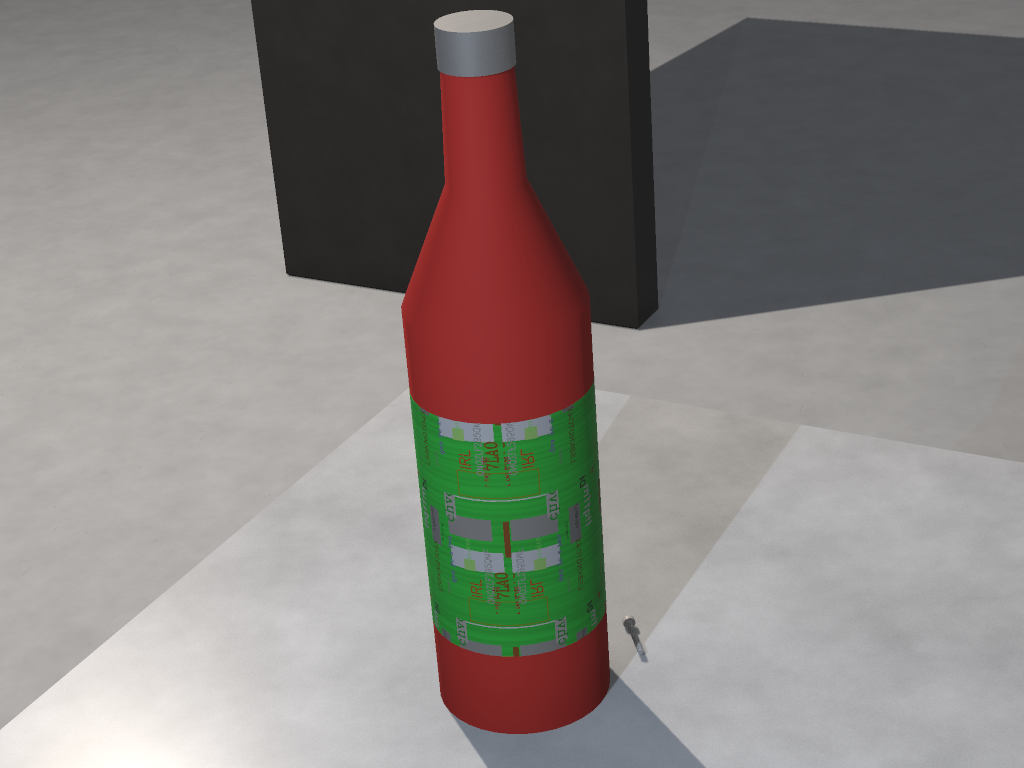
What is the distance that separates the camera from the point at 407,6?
2.548 meters

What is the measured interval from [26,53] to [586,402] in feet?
11.471

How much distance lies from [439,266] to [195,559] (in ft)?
4.758

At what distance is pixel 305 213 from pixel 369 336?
254mm

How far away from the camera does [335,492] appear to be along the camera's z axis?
1019 mm

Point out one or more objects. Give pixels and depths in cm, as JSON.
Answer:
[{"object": "bottle", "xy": [504, 416], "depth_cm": 75.1}]

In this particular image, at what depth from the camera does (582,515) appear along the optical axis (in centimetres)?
78.7

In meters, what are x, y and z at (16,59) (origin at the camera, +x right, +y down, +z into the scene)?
(-1.034, -0.677, 3.995)

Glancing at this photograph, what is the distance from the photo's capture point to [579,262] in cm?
259.4

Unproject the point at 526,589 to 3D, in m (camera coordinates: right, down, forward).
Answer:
(0.006, 0.084, 0.786)

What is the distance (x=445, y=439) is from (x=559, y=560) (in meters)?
0.072

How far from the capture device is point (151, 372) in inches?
101.61

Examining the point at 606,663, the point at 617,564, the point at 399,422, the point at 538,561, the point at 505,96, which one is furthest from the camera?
the point at 399,422

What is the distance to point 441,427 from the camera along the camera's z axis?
0.762 meters

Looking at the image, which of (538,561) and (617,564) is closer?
(538,561)

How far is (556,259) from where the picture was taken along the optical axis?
0.748m

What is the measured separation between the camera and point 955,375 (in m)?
2.413

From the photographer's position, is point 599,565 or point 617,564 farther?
point 617,564
